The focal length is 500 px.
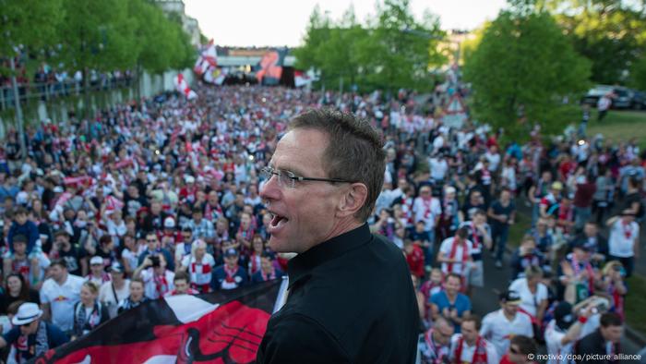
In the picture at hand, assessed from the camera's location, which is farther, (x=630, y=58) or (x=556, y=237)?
(x=630, y=58)

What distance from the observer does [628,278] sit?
9234 millimetres

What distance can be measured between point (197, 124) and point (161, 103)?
1516 centimetres

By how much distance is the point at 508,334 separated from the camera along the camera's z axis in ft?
17.7

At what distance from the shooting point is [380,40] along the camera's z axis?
27641 mm

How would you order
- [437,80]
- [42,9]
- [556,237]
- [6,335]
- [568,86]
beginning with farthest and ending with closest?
[437,80], [568,86], [42,9], [556,237], [6,335]

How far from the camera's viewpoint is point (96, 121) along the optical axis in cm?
2497

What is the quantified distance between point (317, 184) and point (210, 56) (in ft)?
118

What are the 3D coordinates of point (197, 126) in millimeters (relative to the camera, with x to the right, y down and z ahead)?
(-5889, -2630, 23391)

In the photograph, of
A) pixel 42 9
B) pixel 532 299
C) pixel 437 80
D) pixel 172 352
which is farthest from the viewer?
pixel 437 80

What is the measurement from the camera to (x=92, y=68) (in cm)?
2450

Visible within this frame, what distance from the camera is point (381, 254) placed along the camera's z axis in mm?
1660

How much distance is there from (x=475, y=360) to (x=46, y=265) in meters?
5.90

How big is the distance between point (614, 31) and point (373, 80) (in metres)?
17.3

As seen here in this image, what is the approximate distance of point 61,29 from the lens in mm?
20828

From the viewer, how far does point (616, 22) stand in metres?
32.4

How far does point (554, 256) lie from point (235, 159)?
885cm

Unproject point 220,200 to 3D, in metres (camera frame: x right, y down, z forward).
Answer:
(-2.37, 0.41, 11.44)

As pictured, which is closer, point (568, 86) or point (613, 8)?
point (568, 86)

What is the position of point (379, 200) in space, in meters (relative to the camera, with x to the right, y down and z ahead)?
(1.17, 0.39, 10.26)

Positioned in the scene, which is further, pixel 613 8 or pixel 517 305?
pixel 613 8

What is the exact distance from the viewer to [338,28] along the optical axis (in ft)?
147

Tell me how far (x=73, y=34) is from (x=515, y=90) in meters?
18.0
